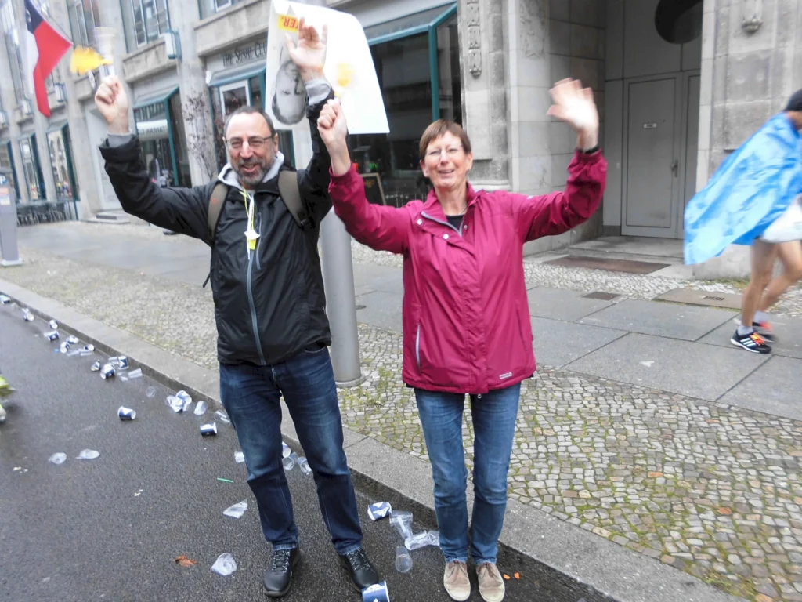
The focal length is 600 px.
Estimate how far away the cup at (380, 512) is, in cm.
268.6
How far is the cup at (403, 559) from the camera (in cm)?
236.7
